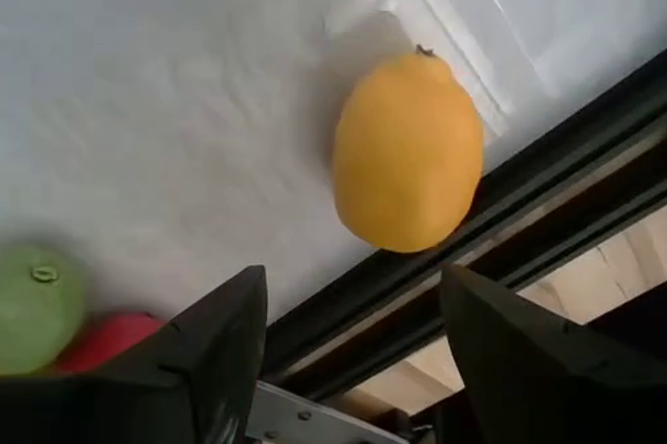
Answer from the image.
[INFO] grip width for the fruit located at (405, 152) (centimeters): 5.3
